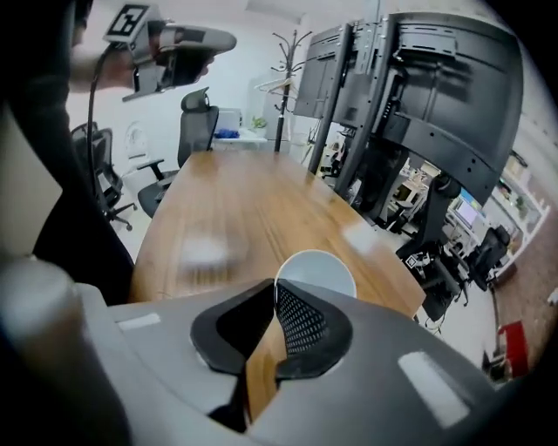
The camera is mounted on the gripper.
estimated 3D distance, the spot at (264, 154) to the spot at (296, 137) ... 1408 mm
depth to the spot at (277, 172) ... 513 mm
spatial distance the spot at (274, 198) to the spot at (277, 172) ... 196 mm
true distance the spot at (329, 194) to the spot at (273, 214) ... 239 mm
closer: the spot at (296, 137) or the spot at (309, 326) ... the spot at (309, 326)
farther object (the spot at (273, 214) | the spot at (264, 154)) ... the spot at (264, 154)
